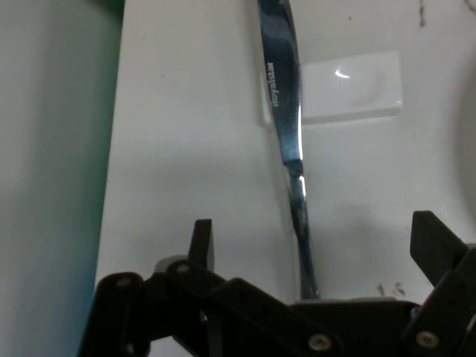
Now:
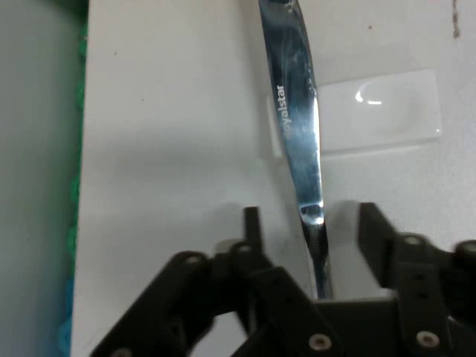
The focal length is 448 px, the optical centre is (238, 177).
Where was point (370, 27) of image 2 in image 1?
[349, 18]
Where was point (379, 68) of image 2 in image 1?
[356, 51]
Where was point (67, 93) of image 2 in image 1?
[104, 83]
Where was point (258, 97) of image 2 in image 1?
[256, 75]
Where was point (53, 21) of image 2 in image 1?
[96, 19]
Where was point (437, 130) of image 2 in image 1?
[398, 101]
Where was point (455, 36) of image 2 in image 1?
[421, 26]
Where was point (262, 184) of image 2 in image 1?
[256, 147]
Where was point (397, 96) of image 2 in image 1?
[366, 73]
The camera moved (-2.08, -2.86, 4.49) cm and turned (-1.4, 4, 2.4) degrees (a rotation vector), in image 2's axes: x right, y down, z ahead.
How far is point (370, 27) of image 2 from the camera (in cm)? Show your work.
Match in image 1: (349, 18)
Lens distortion: small
With the camera's turn undone = (349, 18) rotated by (1.4, -4, -2.4) degrees = (310, 4)
Shift in x = 310 - 370 = -60 px
Pixels from centre = 310 - 238 = 72 px
Depth = (focal length * move right - pixels from centre * move ahead) / shift = (448 * (-2.08) - 72 * 4.49) / (-60) = (-931.84 - 323.28) / (-60) = -1255.12 / (-60) = 20.9 cm
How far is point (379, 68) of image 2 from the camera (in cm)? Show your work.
Match in image 1: (356, 51)
Lens distortion: small
With the camera's turn undone = (356, 51) rotated by (1.4, -4, -2.4) degrees = (318, 37)
Shift in x = 318 - 379 = -61 px
Pixels from centre = 318 - 238 = 80 px
Depth = (focal length * move right - pixels from centre * move ahead) / shift = (448 * (-2.08) - 80 * 4.49) / (-61) = (-931.84 - 359.2) / (-61) = -1291.04 / (-61) = 21.2 cm
